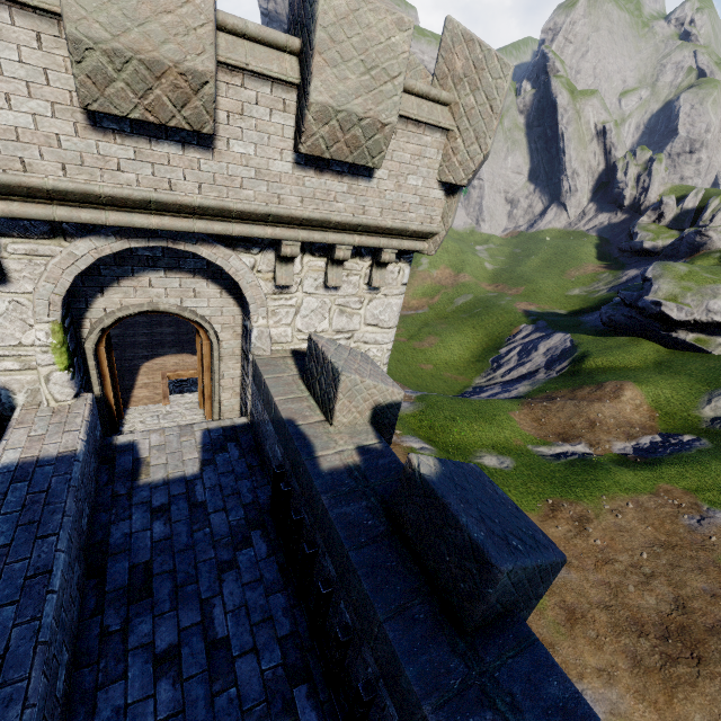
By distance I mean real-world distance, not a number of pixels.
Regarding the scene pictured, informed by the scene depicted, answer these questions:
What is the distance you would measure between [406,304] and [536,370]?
27924mm

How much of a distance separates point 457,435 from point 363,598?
25.3 metres

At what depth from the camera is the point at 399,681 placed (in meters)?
3.03

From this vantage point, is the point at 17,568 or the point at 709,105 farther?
the point at 709,105

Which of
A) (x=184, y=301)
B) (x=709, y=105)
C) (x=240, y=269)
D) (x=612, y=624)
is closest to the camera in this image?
(x=240, y=269)

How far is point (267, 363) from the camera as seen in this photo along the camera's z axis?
6.83 metres

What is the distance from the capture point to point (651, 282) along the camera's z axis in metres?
35.5

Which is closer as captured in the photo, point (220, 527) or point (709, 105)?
point (220, 527)

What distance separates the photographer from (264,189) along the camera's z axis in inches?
212

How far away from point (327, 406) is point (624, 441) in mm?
29060

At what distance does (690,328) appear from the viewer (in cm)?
3425

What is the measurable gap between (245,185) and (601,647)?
2048 centimetres

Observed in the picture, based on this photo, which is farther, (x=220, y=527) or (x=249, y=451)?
(x=249, y=451)

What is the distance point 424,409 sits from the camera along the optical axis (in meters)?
30.6

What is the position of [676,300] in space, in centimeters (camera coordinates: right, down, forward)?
(2953, -563, 3369)

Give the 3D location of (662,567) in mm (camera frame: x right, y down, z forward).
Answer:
(14303, 9775, 17047)

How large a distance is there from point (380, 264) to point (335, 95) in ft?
10.2

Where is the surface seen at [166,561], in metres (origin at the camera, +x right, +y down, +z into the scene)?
(-2.70, 2.79, 5.00)

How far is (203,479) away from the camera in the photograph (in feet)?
20.8

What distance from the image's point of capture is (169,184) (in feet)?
15.9

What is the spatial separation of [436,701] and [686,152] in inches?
4569

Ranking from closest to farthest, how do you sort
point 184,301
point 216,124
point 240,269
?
point 216,124 < point 240,269 < point 184,301

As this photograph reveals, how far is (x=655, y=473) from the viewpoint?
22.1 m
